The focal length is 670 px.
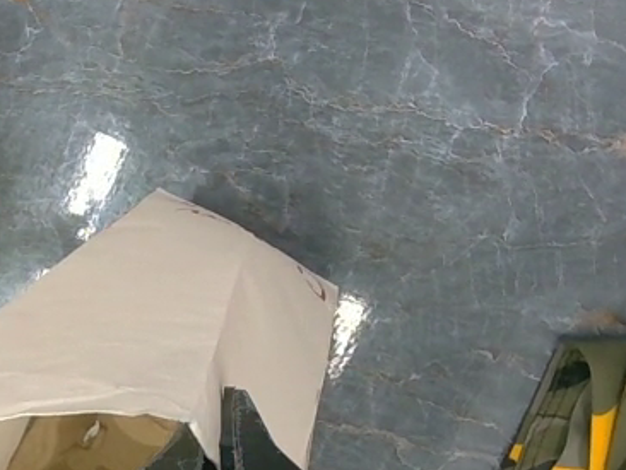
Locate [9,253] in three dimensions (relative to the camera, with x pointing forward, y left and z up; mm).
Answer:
(399, 189, -11)

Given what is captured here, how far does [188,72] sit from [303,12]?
7.3 centimetres

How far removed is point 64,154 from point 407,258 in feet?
0.705

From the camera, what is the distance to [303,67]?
397 millimetres

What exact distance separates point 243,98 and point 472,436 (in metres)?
0.243

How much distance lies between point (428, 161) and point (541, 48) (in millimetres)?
85

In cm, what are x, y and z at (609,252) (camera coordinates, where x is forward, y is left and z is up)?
(40.3, -16.7, -1.1)

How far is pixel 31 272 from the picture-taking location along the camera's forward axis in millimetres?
400

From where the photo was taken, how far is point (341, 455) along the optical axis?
40.5 cm

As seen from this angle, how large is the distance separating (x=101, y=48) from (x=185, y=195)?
10.0 centimetres

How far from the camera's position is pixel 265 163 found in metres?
0.399

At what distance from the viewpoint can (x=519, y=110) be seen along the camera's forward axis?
400mm

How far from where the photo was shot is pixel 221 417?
11.7cm

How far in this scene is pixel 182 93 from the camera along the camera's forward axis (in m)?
0.397

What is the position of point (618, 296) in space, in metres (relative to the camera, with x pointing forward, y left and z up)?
(0.404, -0.174, -0.036)

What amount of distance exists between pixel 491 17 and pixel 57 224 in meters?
0.278

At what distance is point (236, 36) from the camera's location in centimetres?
39.6

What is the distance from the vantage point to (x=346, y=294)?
0.402m
